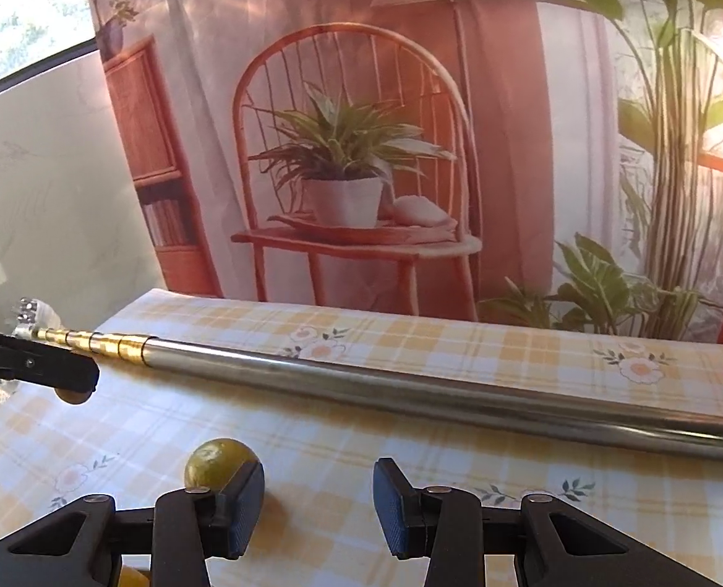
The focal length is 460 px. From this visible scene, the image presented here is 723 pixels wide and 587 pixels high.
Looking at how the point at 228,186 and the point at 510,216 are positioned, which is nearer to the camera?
the point at 510,216

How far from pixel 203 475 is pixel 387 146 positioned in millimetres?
560

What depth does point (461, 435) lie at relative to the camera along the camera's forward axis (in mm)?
282

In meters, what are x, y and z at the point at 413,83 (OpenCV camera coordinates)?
(0.077, -0.298, 0.606)

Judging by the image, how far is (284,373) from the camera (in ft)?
1.106

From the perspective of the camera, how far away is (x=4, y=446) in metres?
0.318

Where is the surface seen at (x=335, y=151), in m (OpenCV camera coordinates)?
(-0.038, -0.226, 0.710)

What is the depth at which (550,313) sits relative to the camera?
680 mm

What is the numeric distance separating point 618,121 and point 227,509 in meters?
0.618

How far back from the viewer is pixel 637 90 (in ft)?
1.549

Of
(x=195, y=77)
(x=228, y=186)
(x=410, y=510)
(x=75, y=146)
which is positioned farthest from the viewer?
(x=75, y=146)

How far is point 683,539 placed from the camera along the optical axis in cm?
17.8

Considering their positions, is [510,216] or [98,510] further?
[510,216]

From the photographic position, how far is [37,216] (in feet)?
3.517

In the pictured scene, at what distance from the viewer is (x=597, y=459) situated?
0.244 m

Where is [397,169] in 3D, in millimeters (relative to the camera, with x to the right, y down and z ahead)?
(56, -188, 684)

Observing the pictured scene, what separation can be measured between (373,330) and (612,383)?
0.705 ft

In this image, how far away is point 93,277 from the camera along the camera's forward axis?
1200mm

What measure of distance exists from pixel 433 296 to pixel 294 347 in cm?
38.9

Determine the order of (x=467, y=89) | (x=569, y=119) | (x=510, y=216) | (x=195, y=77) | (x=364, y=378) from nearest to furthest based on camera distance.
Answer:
(x=364, y=378) < (x=569, y=119) < (x=467, y=89) < (x=510, y=216) < (x=195, y=77)

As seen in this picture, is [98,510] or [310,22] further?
[310,22]

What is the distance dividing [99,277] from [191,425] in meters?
1.100

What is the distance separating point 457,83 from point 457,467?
512 mm
